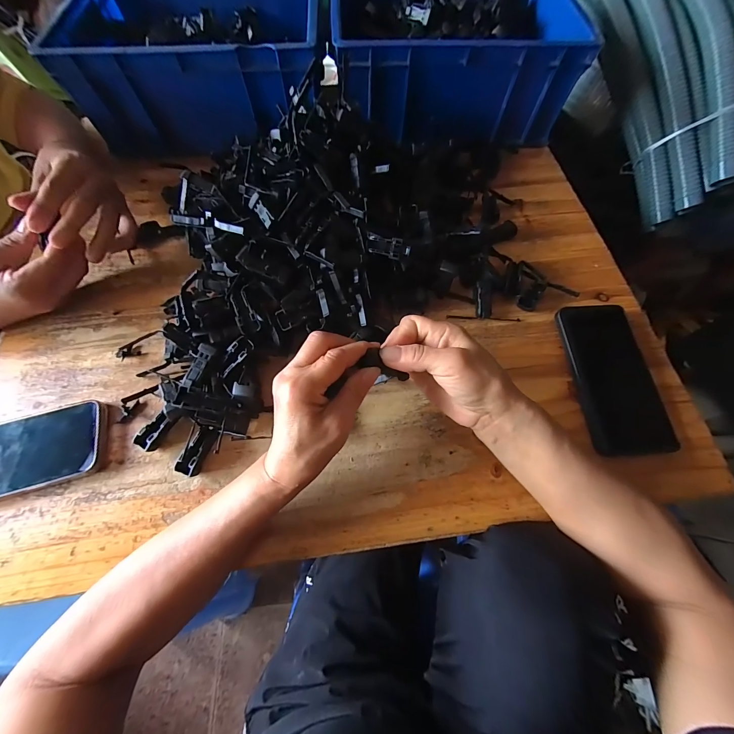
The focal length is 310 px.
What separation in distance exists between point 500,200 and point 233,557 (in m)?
0.52

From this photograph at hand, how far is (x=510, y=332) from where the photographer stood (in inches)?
14.31

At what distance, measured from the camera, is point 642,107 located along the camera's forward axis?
19.66 inches

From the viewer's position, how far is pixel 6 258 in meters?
0.32

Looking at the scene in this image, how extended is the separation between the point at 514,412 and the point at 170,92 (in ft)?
1.86

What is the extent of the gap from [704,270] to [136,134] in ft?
4.36

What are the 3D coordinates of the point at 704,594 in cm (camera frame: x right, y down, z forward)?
(23.4, 15.7, 21.6)

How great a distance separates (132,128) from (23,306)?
0.30m

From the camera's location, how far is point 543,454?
0.24 meters

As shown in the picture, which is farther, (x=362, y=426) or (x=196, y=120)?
(x=196, y=120)

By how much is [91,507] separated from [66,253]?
0.851 ft

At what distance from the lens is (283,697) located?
0.34m

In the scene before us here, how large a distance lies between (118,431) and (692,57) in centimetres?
89.3

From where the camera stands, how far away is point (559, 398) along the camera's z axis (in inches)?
13.08

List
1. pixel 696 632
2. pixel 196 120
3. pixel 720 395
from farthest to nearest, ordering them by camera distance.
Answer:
pixel 720 395, pixel 196 120, pixel 696 632

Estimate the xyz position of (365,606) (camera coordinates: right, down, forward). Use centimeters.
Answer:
(-0.1, 28.3, 36.9)

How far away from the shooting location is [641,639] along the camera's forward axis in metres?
0.22

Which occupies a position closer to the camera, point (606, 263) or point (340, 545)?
point (340, 545)

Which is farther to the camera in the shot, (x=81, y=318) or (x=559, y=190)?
(x=559, y=190)

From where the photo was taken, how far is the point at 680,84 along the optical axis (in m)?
0.46

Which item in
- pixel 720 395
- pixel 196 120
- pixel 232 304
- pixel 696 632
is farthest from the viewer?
pixel 720 395

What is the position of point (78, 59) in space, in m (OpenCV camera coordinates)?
(-0.348, -0.370, 0.375)

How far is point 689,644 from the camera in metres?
0.21
